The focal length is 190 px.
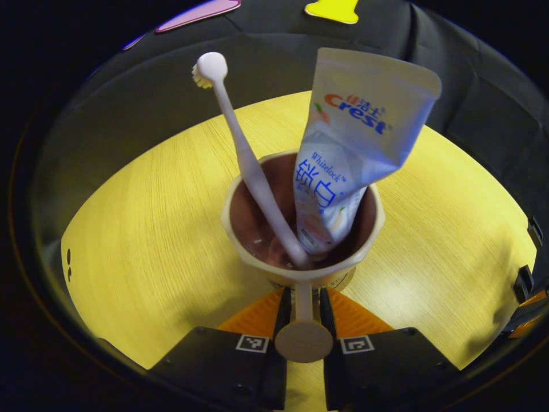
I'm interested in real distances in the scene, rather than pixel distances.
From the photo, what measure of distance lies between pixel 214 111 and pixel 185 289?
39.1 centimetres

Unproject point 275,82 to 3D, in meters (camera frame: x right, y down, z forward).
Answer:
(-0.014, -0.334, 0.344)

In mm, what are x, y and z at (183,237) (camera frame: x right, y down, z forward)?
(-109, 40, 196)

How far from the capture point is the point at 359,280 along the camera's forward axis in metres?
0.140

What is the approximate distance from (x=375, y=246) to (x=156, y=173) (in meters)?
0.354

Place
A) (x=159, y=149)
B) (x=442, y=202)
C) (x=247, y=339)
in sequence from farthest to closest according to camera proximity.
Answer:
(x=159, y=149), (x=442, y=202), (x=247, y=339)

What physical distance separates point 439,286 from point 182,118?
0.523m

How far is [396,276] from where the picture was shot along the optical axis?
13.3 cm

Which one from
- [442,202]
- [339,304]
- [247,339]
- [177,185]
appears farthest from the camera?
[177,185]

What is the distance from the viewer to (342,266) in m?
0.079

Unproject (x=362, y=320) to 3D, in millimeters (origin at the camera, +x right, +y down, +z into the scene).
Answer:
(46, 75, 76)

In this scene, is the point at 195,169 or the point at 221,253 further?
the point at 195,169

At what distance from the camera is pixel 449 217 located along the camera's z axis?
15.0 centimetres

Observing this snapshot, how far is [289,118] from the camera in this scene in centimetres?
31.8

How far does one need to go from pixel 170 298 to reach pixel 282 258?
14.1cm

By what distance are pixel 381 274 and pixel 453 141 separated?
0.720 metres

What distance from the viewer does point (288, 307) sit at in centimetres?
10.4

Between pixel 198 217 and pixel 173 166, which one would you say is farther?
pixel 173 166

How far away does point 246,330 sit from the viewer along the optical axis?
0.077m

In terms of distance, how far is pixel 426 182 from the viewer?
0.186 meters

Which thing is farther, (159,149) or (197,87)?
(159,149)

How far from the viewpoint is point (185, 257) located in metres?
0.181

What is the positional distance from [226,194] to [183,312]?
165mm
